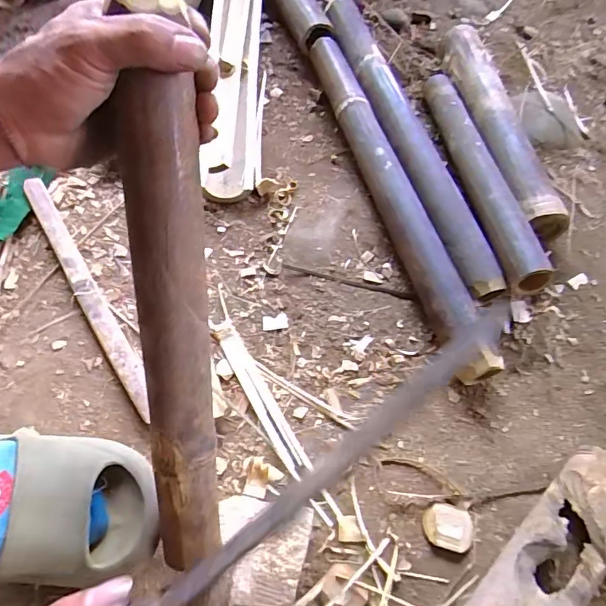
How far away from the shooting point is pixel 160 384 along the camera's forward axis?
1.013 feet

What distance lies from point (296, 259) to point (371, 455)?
239mm

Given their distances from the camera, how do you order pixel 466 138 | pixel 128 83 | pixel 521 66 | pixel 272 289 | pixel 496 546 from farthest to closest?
1. pixel 521 66
2. pixel 466 138
3. pixel 272 289
4. pixel 496 546
5. pixel 128 83

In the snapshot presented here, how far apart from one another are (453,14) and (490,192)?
1.564 feet

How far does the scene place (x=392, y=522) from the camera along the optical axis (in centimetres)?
43.9

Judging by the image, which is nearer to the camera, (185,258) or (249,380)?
(185,258)

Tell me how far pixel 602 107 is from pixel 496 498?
0.670m

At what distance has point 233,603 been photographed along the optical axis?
1.182ft

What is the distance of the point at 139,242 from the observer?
283 millimetres

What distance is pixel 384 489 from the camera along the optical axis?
453 millimetres

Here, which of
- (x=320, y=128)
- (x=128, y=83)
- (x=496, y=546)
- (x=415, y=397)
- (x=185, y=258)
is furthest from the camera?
(x=320, y=128)

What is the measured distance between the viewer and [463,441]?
18.96 inches

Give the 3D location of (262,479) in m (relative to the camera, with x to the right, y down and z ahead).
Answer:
(-0.039, 0.173, 0.456)

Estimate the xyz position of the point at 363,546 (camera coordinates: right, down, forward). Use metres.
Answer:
(0.056, 0.223, 0.428)

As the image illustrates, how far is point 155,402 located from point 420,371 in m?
0.308

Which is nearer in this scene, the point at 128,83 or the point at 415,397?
the point at 128,83

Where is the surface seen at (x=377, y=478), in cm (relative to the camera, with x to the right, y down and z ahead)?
(7.3, 17.2, 45.8)

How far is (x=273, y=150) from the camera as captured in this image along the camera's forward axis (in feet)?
2.215

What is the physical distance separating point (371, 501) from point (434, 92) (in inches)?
23.03

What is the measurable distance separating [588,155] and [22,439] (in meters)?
0.801

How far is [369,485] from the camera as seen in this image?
1.492 ft

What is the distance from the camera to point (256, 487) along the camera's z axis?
45.3 cm
